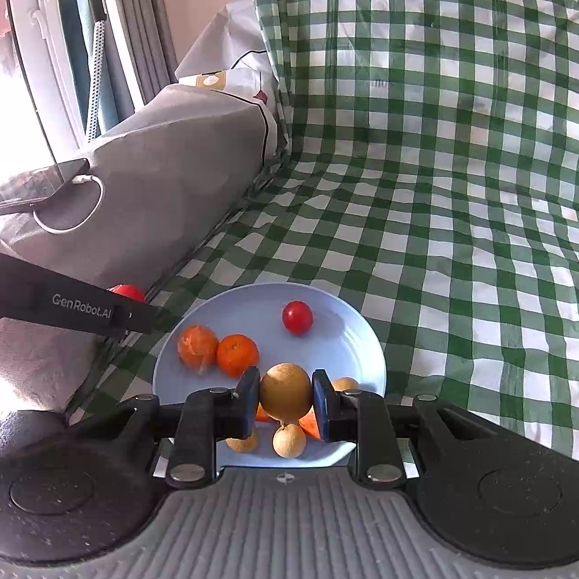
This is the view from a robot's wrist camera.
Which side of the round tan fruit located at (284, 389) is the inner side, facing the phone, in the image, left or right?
left
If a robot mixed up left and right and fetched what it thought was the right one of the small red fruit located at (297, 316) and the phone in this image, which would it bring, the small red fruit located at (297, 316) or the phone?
the phone
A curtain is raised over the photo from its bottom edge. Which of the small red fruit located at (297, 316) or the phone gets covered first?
the small red fruit
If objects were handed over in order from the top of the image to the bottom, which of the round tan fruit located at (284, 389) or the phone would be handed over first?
the phone
